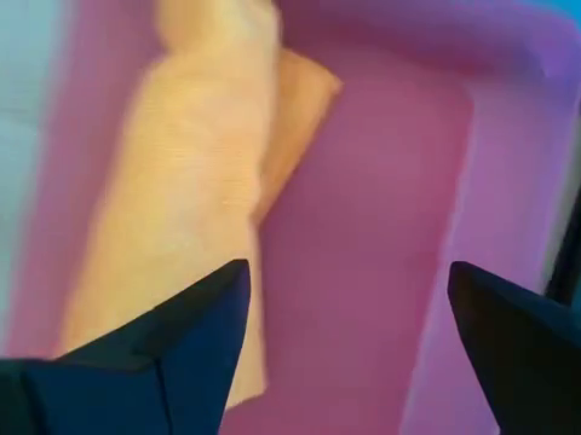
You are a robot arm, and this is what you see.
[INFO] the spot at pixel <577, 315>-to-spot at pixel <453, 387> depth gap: 15.0 cm
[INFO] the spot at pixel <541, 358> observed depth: 6.6 cm
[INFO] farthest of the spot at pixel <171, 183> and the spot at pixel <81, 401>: The spot at pixel <171, 183>
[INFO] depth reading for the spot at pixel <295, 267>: 21.8 cm
